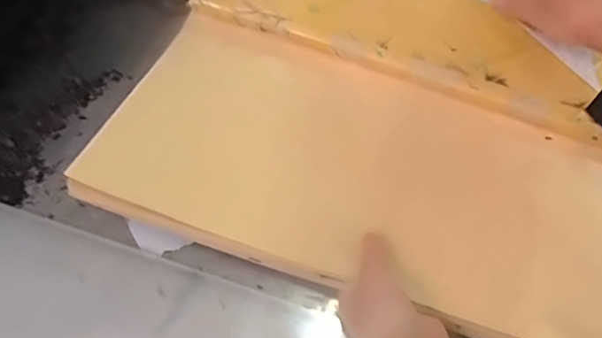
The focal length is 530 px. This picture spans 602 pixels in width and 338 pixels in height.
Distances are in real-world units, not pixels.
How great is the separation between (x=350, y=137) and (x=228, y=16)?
6.77 inches

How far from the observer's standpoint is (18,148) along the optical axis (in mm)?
531

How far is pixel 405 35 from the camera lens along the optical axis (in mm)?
509

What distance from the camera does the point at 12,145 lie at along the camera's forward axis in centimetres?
53.3

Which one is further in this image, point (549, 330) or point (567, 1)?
point (567, 1)

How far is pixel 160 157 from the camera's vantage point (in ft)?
1.52

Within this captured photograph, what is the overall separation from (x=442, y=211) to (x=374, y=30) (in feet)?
0.64

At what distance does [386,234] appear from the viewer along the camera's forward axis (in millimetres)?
427

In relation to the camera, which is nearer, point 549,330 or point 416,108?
point 549,330

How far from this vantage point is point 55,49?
1.855 feet

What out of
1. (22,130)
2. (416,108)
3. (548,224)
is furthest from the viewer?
(22,130)

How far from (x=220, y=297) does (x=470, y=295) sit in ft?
0.66

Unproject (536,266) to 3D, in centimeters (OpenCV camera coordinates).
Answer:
(19.1, 7.9, 40.2)

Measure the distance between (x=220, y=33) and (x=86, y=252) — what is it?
23.0 centimetres

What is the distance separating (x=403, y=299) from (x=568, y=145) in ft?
0.74

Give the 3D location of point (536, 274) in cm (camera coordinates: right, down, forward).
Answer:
(19.0, 8.5, 39.8)

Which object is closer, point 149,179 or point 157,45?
point 149,179

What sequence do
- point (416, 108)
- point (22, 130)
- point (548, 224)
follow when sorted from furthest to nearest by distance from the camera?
point (22, 130) > point (416, 108) > point (548, 224)

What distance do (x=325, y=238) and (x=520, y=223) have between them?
0.17 m

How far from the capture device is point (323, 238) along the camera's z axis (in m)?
0.43

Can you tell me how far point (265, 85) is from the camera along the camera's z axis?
50.4 centimetres

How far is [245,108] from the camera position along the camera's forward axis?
0.49m

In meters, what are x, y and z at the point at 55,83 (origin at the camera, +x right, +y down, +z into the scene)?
(-0.228, -0.080, 0.557)
